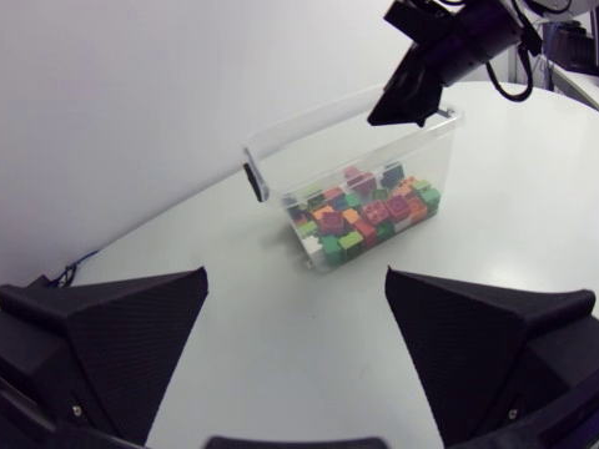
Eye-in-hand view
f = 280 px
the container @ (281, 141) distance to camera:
16.7 in
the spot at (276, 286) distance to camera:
16.6 in
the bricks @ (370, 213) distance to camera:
14.3 in
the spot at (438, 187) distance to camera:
15.4 in
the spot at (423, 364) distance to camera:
3.0 in
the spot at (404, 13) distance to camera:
7.6 in
